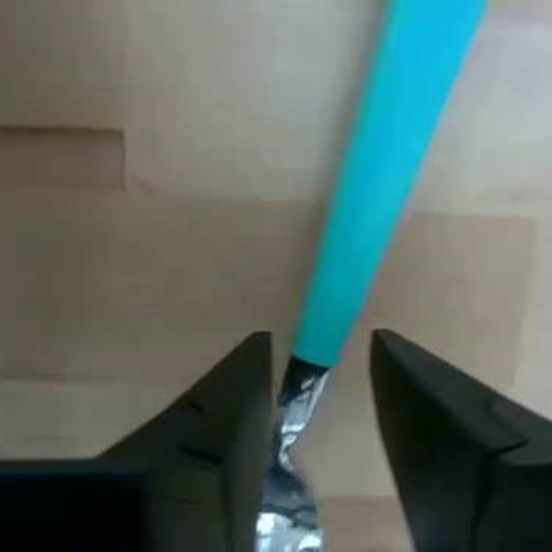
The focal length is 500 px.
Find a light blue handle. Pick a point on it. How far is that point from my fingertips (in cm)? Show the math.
Where the fingertips would meet: pixel (333, 357), depth ≈ 10.9 cm
Light blue handle: pixel (428, 29), depth ≈ 9.7 cm
Ahead = object depth - fingertip depth = 9.7 - 10.9 = -1.2 cm
Right of the fingertips ≈ 1.7 cm
Down from the fingertips ≈ -6.6 cm
Total distance = sqrt(ahead^2 + right^2 + down^2) = sqrt((-1.2)^2 + 1.7^2 + (-6.6)^2) = 6.9 cm
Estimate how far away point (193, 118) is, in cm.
10.9
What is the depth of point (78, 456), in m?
0.118
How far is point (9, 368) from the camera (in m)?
0.113
